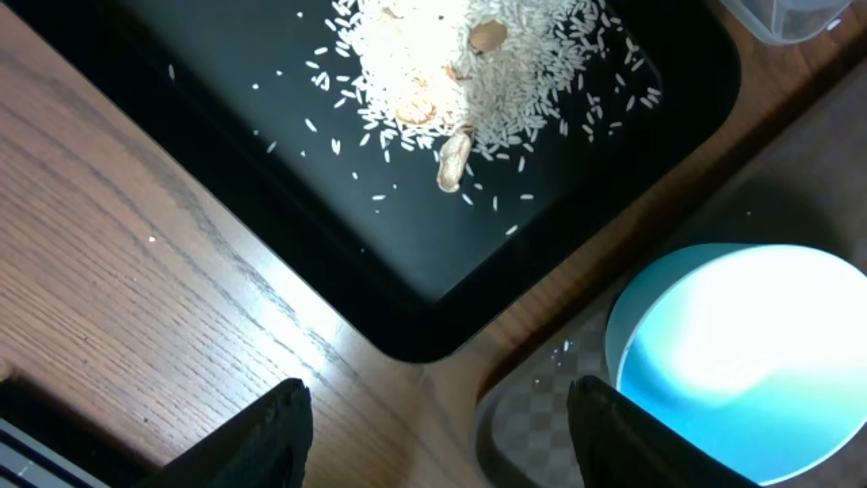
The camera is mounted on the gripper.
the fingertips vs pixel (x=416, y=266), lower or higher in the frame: lower
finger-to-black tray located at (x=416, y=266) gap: 132 millimetres
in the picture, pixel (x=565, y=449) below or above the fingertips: below
